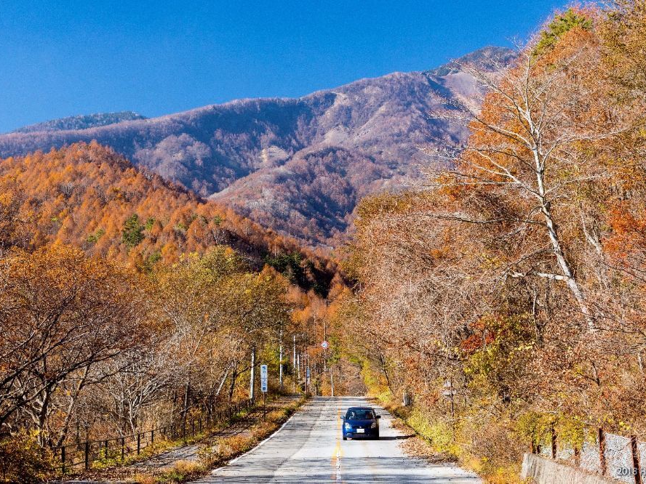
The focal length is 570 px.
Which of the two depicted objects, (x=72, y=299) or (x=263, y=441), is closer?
(x=72, y=299)

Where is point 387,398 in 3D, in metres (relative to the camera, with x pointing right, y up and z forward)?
(5.85, -14.23, 52.00)

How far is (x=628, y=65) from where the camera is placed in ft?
57.4

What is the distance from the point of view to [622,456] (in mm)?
8669

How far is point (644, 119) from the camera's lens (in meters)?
17.1

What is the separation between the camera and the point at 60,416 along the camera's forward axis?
22278 millimetres

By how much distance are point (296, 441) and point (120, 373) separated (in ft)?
29.2

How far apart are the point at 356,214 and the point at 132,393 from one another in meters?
22.0

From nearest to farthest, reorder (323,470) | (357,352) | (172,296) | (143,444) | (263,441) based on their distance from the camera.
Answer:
1. (323,470)
2. (143,444)
3. (263,441)
4. (172,296)
5. (357,352)

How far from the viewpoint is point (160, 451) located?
21.3 metres

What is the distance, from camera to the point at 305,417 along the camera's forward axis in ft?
135

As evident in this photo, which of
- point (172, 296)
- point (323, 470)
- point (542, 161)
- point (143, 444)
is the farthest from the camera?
point (172, 296)

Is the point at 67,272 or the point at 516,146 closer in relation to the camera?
the point at 516,146

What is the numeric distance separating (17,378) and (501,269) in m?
14.5

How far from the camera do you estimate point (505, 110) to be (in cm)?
1809

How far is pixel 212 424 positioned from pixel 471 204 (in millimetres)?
19912

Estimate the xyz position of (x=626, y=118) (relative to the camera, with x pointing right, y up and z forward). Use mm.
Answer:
(9628, 3931, 18018)

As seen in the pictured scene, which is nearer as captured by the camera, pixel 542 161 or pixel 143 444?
pixel 542 161

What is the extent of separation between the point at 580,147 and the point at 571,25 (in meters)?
18.3

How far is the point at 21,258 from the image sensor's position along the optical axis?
18.3 metres

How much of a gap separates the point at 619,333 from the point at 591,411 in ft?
5.69

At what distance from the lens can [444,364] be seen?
1826cm

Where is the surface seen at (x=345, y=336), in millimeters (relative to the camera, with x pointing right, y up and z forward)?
(2078, -8846, 53440)
